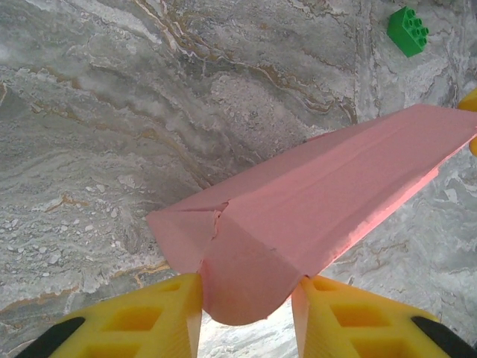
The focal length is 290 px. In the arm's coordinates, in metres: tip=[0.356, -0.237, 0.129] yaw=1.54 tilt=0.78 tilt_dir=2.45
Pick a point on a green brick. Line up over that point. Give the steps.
Green brick: pixel (406, 31)
Going straight down, the gripper lands at: (246, 289)
Offset right in the picture ≈ 0.271 m
Offset up in the picture ≈ 0.239 m
Picture right, in the arm's axes = (cos(yaw), sin(yaw)) = (cos(1.54), sin(1.54)) = (0.031, 1.000)
Picture up, in the arm's axes = (-sin(yaw), cos(yaw)) = (-1.000, 0.031)
Move = offset right · picture right + offset up · picture up = 0.271 · (0.031, 1.000) + 0.239 · (-1.000, 0.031) = (-0.231, 0.278) m
New position = tip + move = (0.356, -0.237) + (-0.231, 0.278) = (0.125, 0.041) m
Distance to move = √((-0.231)² + 0.278²) = 0.361 m
Lined up to begin with (within 0.02 m)? 0.361 ≥ 0.02, so no
